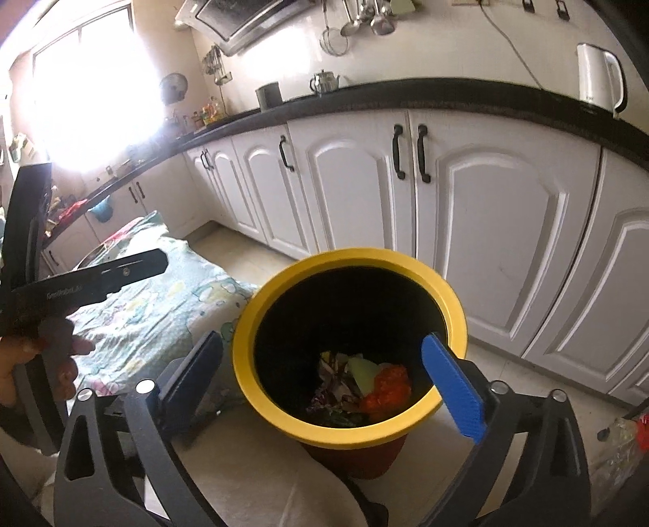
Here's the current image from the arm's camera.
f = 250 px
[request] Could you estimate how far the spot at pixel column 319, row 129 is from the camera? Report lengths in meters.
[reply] 0.594
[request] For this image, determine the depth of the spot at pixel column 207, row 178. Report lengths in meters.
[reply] 1.369
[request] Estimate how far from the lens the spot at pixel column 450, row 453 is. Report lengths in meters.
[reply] 0.434
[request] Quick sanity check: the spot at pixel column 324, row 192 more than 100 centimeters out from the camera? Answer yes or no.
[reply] No
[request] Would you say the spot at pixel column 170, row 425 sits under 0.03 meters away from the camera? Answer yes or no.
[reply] No
